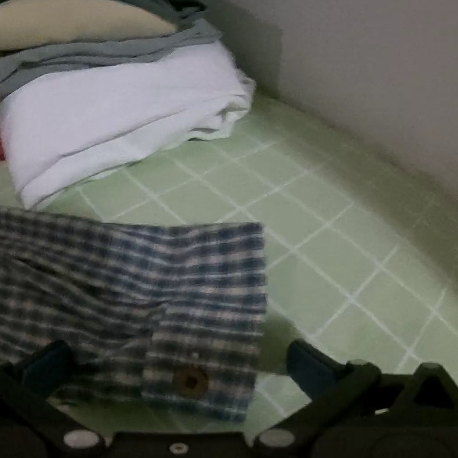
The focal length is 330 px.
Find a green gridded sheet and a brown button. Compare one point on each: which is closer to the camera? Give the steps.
Green gridded sheet: at (380, 270), depth ≈ 18.2 cm
Brown button: at (191, 381), depth ≈ 12.6 cm
Compare the depths: 12.6 < 18.2
Closer: brown button
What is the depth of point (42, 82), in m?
0.222
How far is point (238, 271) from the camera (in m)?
0.155
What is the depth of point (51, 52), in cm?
21.1
